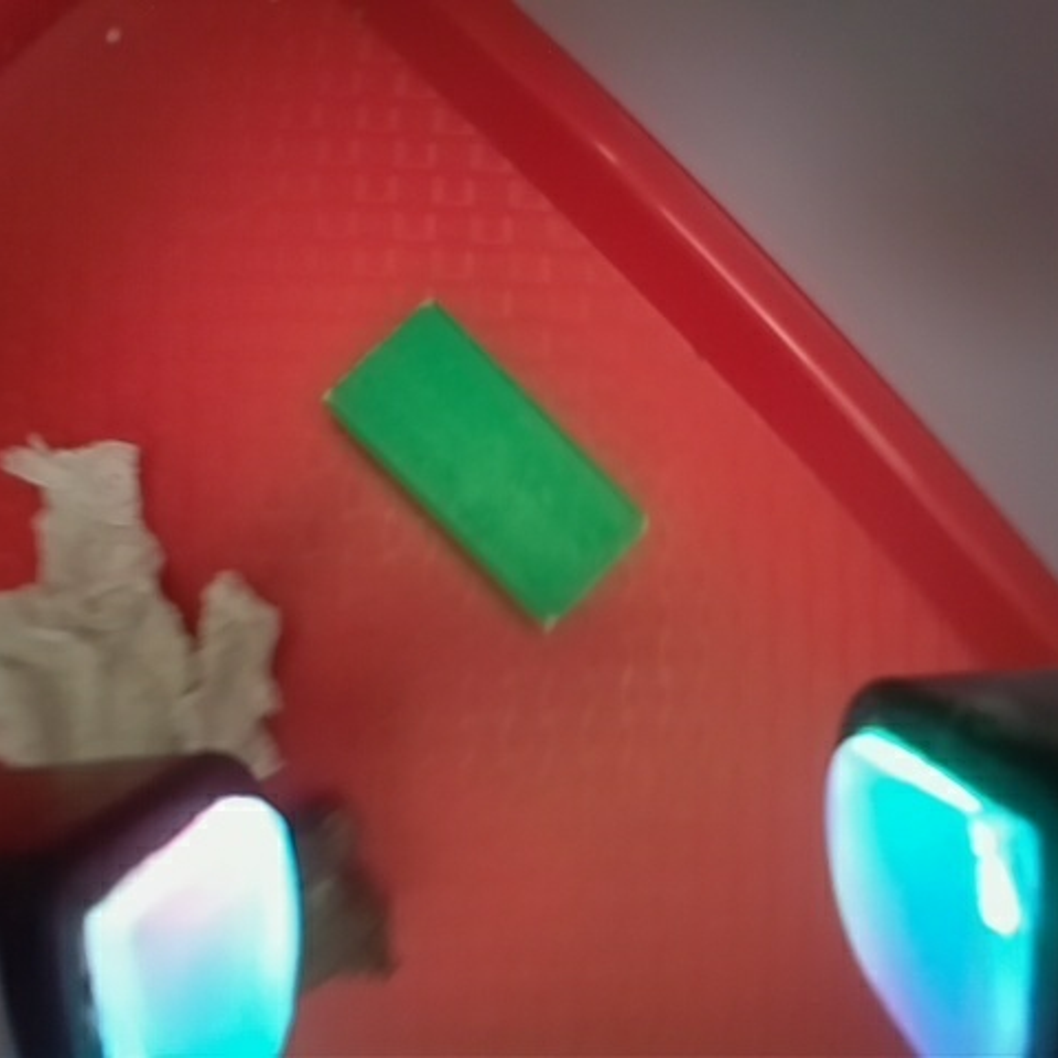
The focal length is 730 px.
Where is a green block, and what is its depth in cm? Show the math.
Pixel: (486, 461)
Edge pixels: (371, 348), (602, 579)
Size in the image = √((602 - 371)² + (579 - 348)²) = 327 px
True size ≈ 6.1 cm
Distance = focal length · true size / size in the image = 730 · 6.1 / 327 = 13.6 cm
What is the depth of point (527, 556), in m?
0.136
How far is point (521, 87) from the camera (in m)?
0.142
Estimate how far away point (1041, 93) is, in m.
0.163
